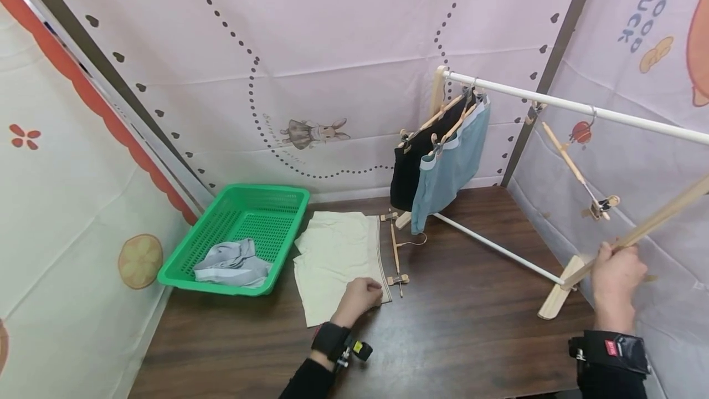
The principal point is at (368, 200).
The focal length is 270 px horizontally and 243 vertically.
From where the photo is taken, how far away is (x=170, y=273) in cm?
61.8

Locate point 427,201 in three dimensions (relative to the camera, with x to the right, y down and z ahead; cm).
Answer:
(12.2, 0.3, 55.8)

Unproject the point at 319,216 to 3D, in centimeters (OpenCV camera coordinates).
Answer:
(-14.9, 5.5, 81.9)

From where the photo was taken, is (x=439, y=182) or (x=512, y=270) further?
(x=512, y=270)

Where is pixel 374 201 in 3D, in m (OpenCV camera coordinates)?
(0.020, 0.007, 0.888)

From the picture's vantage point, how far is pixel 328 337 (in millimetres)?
470

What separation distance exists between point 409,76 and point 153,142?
0.639 m

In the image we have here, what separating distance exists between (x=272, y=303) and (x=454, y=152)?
0.564 m

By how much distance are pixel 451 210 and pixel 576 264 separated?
1.125ft

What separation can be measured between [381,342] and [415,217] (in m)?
0.307

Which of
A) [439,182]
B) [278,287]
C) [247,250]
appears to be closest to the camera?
[439,182]

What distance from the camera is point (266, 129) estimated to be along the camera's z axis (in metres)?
0.667

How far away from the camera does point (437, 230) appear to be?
2.578ft

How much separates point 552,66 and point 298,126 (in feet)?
2.047

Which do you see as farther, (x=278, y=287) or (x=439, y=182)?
(x=278, y=287)

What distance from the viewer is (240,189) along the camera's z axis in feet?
2.688

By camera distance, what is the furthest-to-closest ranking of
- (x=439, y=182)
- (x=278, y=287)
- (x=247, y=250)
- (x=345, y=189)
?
(x=345, y=189) → (x=247, y=250) → (x=278, y=287) → (x=439, y=182)

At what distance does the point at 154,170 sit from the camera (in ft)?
2.203

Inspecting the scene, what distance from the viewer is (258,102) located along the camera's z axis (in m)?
0.614

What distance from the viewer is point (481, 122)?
631 mm

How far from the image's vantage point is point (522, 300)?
0.622m

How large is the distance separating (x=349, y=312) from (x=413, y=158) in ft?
1.180

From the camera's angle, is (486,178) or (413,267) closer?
(413,267)
